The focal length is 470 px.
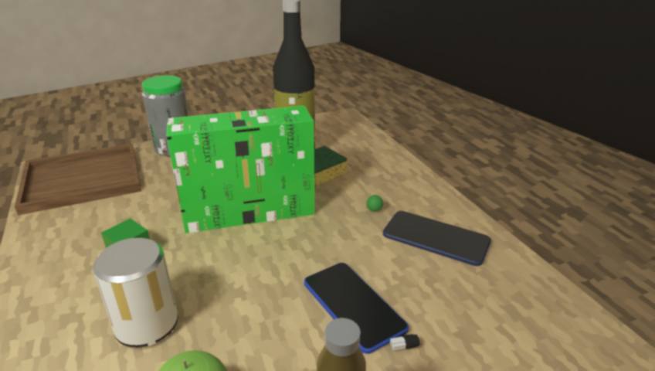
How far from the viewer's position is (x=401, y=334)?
0.56 metres

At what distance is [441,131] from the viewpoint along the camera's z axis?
289.7cm

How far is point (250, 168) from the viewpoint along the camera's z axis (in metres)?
0.71

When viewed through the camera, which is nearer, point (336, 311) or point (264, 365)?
point (264, 365)

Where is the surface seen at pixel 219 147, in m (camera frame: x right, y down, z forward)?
(-0.155, -0.055, 0.677)

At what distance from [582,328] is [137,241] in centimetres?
54.5

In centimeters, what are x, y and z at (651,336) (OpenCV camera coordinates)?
(106.2, 49.5, 154.6)

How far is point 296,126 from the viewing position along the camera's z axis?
69.2cm

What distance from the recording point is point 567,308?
60.8 cm

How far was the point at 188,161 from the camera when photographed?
0.68m

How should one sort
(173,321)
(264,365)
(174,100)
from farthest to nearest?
(174,100) → (173,321) → (264,365)

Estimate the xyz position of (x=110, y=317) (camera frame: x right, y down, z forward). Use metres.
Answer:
(-0.245, 0.148, 0.532)

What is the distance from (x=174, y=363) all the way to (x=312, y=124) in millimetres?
379

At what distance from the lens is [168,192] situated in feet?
2.75

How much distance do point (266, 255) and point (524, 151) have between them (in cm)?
232.9

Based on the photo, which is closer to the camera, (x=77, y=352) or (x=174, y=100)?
(x=77, y=352)

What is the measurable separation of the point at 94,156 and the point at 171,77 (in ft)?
0.72

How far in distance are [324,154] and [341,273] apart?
1.006ft

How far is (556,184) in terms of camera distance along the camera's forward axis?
2365 millimetres

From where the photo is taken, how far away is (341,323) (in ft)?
1.34

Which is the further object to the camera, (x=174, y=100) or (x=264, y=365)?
(x=174, y=100)

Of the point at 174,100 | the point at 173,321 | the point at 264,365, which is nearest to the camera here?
the point at 264,365

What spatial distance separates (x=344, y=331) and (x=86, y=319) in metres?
0.37
